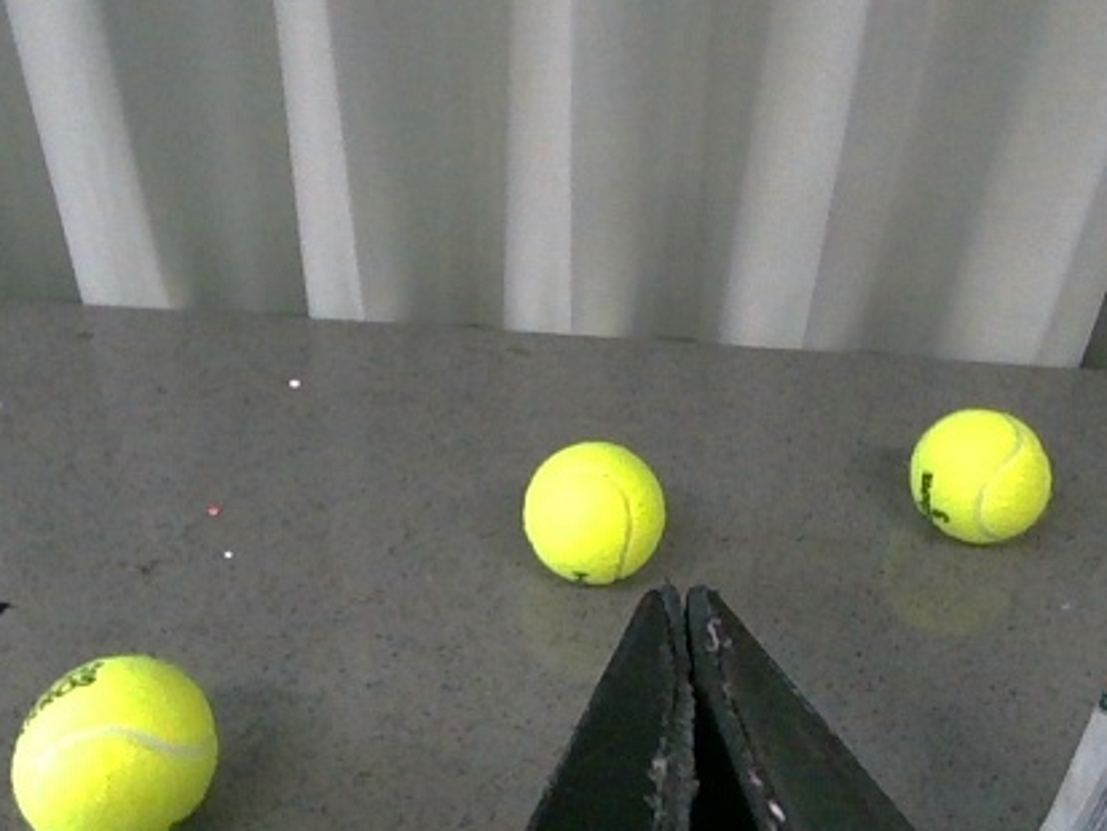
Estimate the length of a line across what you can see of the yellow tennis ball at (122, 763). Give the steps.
True span ≈ 6.6 cm
Edges: (49, 690), (182, 822)
Apparent span = sqrt((182 - 49)^2 + (822 - 690)^2) = 187 px
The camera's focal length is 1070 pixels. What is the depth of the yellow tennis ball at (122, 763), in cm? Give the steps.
Depth = focal length * true span / apparent span = 1070 * 6.6 / 187 = 37.8 cm
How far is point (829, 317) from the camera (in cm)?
72.6
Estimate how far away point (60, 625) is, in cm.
48.0
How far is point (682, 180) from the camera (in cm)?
69.3
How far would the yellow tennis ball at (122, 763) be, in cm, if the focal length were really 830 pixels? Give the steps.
Depth = focal length * true span / apparent span = 830 * 6.6 / 187 = 29.3 cm
